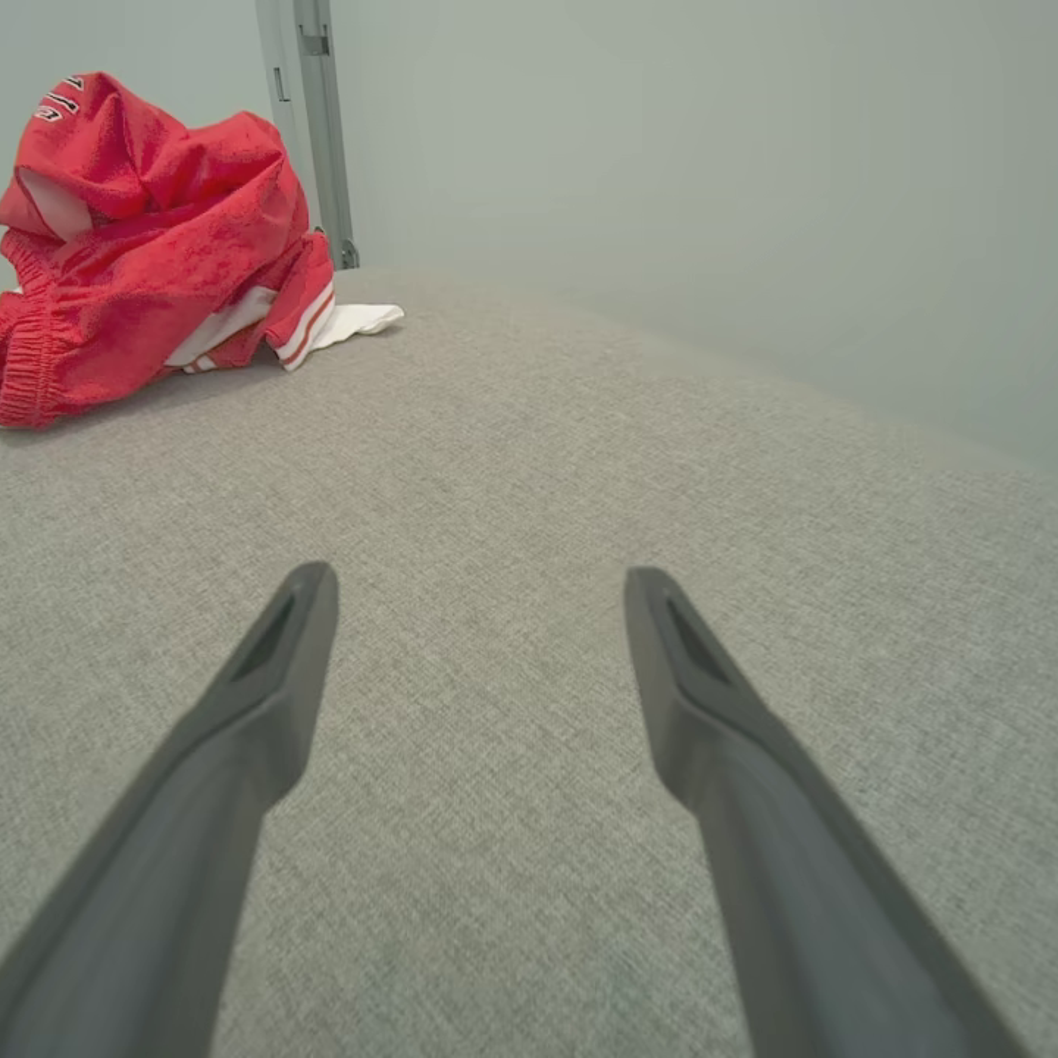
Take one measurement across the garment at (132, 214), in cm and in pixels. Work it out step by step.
True size: about 14.1 cm
Edges: (100, 73), (169, 372)
Apparent size = sqrt((169 - 100)^2 + (372 - 73)^2) = 307 px
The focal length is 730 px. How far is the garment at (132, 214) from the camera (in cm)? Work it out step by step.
Distance from the camera = focal length * true size / apparent size = 730 * 14.1 / 307 = 33.5 cm
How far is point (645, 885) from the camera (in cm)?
15.9
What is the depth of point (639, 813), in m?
0.173
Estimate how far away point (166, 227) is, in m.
0.357
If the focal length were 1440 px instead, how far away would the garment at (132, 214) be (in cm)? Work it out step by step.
Distance from the camera = focal length * true size / apparent size = 1440 * 14.1 / 307 = 66.1 cm
